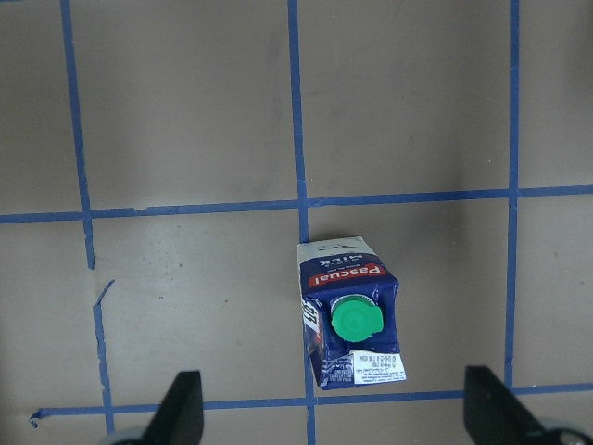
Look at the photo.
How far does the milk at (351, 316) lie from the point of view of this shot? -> Around 0.300 m
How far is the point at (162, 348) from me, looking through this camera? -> Around 0.511 m
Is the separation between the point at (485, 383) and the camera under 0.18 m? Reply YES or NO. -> YES
